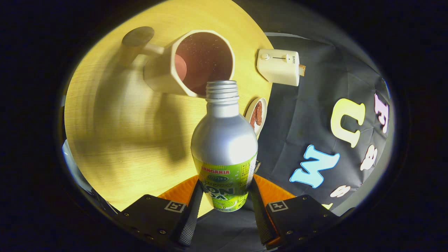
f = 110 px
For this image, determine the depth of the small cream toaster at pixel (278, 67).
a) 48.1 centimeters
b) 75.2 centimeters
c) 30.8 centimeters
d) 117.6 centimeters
c

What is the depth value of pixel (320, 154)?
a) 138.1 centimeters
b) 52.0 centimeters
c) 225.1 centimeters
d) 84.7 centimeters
b

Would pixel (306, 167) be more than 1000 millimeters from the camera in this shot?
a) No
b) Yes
a

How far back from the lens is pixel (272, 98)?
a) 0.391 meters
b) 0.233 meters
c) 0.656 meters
c

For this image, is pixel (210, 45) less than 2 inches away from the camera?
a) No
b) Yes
a

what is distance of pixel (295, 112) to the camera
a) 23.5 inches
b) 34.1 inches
a

